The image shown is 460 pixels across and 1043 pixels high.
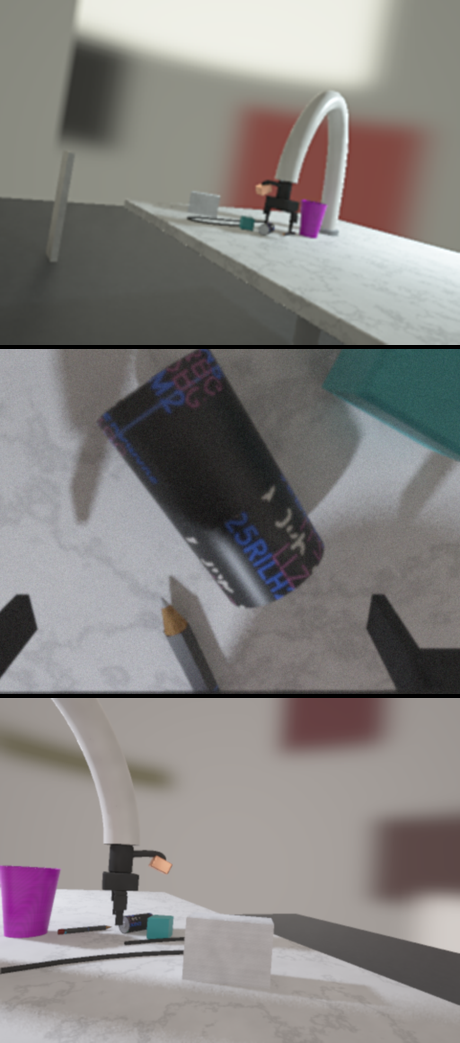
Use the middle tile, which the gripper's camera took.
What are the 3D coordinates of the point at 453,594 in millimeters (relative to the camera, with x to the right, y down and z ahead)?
(82, 27, 135)

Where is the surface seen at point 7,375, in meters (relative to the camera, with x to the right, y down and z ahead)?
(-0.063, -0.041, 0.112)

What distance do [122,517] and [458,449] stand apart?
9.7 cm

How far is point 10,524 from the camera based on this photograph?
129 millimetres

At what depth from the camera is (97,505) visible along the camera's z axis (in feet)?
0.41

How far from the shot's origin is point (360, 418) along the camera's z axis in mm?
114

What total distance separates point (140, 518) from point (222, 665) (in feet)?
0.22

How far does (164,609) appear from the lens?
13.2 centimetres

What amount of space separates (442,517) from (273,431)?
64mm

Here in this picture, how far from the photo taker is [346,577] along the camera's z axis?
13.3 cm

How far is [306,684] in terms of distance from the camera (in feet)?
0.50

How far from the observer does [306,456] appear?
0.388ft

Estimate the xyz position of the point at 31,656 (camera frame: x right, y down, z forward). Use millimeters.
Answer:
(-77, 52, 149)

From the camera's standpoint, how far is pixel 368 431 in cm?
11.5

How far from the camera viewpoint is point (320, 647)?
0.14 metres

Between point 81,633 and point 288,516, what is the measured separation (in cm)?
9.6
